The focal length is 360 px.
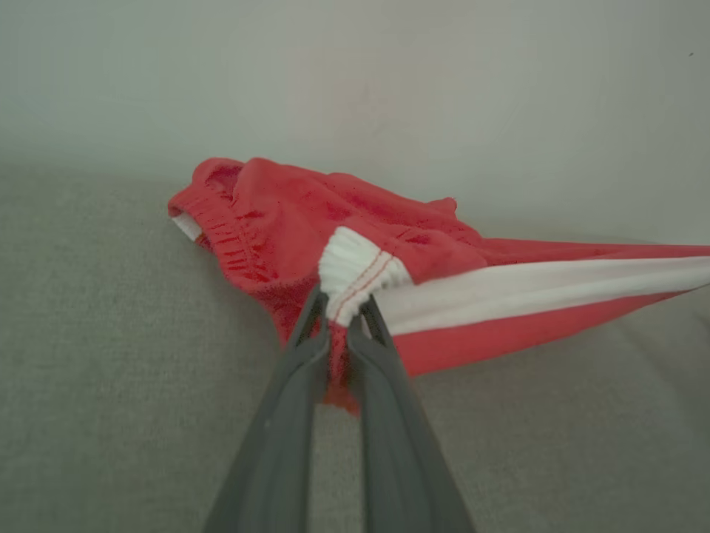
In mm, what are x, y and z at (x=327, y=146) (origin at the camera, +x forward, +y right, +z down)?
(378, -30, -128)

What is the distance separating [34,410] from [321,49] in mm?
321

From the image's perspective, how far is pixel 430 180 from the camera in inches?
17.83

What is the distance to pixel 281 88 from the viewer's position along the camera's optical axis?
32.1 cm

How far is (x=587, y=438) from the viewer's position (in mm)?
200

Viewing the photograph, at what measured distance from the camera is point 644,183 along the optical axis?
581mm

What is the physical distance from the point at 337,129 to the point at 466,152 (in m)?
0.168

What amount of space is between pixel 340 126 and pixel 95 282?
276 millimetres

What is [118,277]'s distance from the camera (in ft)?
0.565

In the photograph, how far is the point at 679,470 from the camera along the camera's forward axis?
0.682ft

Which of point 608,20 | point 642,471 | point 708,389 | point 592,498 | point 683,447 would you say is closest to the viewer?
point 592,498

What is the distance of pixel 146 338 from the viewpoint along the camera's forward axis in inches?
6.06

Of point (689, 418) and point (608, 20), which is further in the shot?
point (608, 20)

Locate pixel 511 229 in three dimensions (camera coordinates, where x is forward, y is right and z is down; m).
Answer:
(0.577, 0.245, -0.058)

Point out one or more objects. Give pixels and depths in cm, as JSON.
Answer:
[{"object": "pale wall", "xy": [377, 74], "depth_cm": 33.8}]

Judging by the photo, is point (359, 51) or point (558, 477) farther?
point (359, 51)

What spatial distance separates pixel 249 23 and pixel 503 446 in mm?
341

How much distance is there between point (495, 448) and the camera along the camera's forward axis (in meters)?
0.176
